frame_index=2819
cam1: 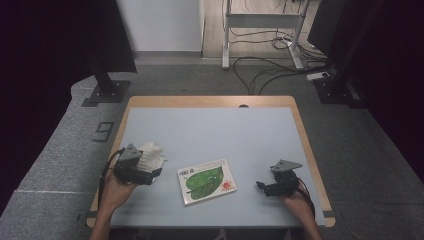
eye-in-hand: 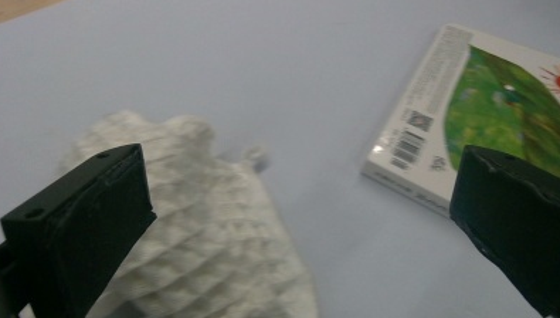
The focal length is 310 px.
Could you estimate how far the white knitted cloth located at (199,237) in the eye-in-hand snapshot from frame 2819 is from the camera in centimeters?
13.4
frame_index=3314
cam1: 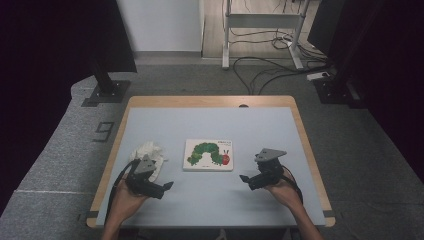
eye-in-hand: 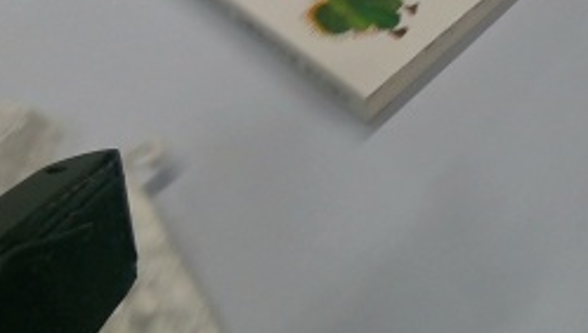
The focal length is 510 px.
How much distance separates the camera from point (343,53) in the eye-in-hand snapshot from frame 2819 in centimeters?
26.5
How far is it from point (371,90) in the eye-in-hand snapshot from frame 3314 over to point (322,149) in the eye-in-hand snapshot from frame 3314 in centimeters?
2.9
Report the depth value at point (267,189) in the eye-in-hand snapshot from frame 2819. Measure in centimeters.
19.6
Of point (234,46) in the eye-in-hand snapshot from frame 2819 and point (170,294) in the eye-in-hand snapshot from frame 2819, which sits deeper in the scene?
point (234,46) in the eye-in-hand snapshot from frame 2819
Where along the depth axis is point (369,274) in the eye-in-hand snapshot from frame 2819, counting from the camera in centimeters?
17.0
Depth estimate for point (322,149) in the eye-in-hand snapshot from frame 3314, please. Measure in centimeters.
19.4
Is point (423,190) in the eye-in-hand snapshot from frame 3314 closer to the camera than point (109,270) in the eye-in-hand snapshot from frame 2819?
No
